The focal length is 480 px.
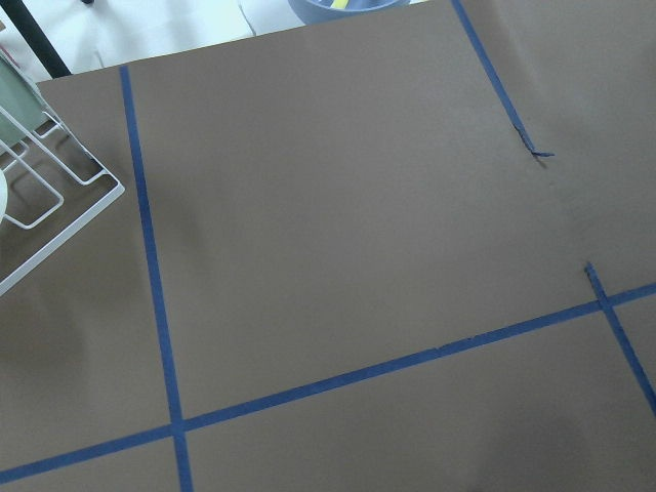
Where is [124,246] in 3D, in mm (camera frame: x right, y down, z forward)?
(-196, -2, 459)

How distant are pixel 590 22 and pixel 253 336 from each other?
0.537 meters

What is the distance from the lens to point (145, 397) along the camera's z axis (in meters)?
0.411

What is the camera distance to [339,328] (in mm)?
434

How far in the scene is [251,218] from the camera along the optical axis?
18.58 inches

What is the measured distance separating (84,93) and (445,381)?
18.83 inches

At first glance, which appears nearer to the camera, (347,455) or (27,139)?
(347,455)

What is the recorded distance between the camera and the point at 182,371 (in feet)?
1.374

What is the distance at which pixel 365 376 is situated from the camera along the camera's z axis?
0.420 m

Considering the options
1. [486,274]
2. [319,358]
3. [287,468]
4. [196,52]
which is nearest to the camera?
[287,468]

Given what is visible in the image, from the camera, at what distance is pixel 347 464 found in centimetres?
39.4

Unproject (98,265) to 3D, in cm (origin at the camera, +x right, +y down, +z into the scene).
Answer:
(-21.8, 1.6, 45.2)

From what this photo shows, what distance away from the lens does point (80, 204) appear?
471mm

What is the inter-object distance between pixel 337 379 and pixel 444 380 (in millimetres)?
94

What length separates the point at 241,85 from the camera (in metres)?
0.528

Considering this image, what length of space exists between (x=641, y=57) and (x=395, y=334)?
0.443m

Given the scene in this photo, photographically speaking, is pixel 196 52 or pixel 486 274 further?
pixel 196 52

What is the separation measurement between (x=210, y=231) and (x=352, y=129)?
18.4cm

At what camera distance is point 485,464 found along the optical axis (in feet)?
1.297

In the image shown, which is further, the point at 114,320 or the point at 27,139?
the point at 27,139

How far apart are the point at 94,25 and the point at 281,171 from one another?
0.423 m

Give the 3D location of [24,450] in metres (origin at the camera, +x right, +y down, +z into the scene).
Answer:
(-0.254, 0.168, 0.395)

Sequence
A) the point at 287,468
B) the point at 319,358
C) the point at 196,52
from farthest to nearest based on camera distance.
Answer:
1. the point at 196,52
2. the point at 319,358
3. the point at 287,468
